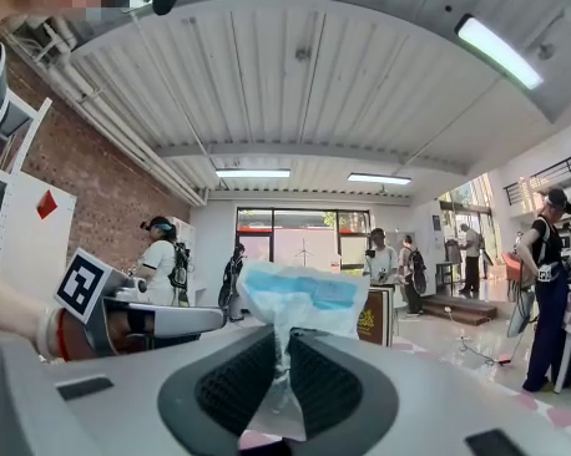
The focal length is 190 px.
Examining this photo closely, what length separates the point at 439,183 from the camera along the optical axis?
349.5cm

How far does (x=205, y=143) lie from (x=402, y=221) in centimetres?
478.8

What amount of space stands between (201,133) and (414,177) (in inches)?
161.81

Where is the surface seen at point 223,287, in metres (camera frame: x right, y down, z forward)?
(-1.167, 1.122, 3.355)

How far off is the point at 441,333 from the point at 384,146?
3.092 meters

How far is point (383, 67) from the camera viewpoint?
4.685 feet

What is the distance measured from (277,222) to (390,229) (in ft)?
9.400

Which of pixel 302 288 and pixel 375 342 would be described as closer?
pixel 302 288

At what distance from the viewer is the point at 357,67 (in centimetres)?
148.2

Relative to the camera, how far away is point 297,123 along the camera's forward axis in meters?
2.376

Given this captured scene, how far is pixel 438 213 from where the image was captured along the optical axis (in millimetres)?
4419

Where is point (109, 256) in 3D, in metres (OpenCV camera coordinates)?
(-2.335, 0.365, 1.910)

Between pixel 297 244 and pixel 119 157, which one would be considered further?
pixel 297 244

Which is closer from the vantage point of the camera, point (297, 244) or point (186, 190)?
point (186, 190)

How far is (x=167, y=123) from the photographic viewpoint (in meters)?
2.189

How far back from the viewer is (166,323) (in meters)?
0.164

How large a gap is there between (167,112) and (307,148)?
205.2cm

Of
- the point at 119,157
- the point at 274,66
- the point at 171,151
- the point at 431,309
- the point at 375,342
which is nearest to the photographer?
the point at 375,342

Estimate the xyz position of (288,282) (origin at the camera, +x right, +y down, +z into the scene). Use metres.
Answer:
(0.002, 0.034, 0.116)

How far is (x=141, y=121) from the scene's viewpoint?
2037 millimetres

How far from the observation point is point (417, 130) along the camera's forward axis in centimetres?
225.5

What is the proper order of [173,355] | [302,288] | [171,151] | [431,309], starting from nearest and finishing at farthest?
[173,355], [302,288], [171,151], [431,309]

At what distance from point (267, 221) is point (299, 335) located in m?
4.408
